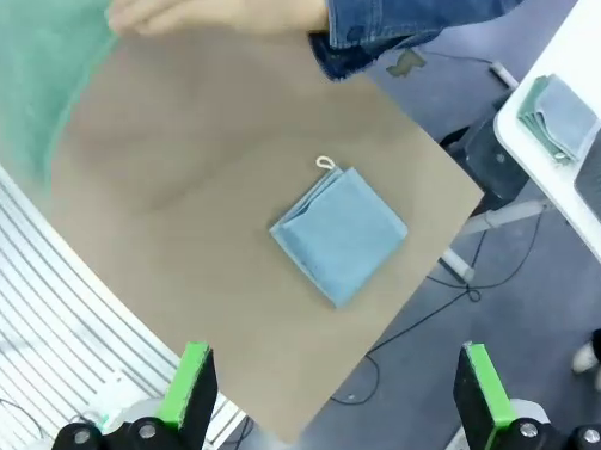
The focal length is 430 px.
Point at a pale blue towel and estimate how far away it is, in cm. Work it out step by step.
Position in the image: (339, 234)
Opposite edges: (302, 271), (378, 197)
Size in pixels = sqrt((378 - 302)^2 + (271 - 197)^2) = 106 px
Physical size: about 18.3 cm
Distance = focal length * physical size / size in pixels = 430 * 18.3 / 106 = 74.2 cm
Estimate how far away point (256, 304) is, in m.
0.674
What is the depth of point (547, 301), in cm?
189.6
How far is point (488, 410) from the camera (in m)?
0.096
